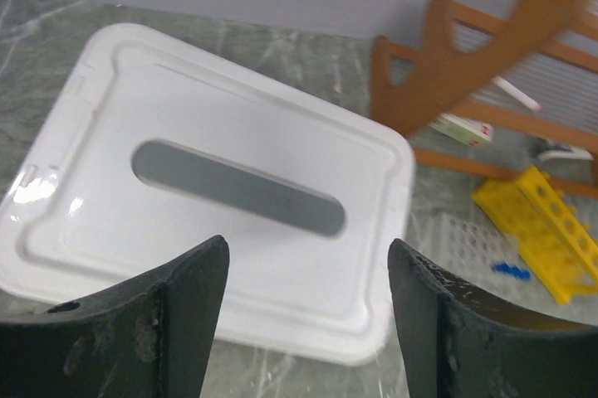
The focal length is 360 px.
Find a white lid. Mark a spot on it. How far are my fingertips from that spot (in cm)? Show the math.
Where the fingertips would meet: at (307, 243), depth ≈ 14.9 cm
White lid: at (251, 157), depth ≈ 28.6 cm
Forward = object depth − fingertip depth = 28.6 − 14.9 = 13.7 cm
Right of the fingertips ≈ -5.0 cm
Down from the fingertips ≈ -5.3 cm
Total distance = √(forward² + right² + down²) = √(13.7² + (-5.0)² + (-5.3)²) = 15.5 cm
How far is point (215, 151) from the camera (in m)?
0.277
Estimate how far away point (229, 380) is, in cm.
38.4
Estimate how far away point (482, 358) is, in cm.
6.2
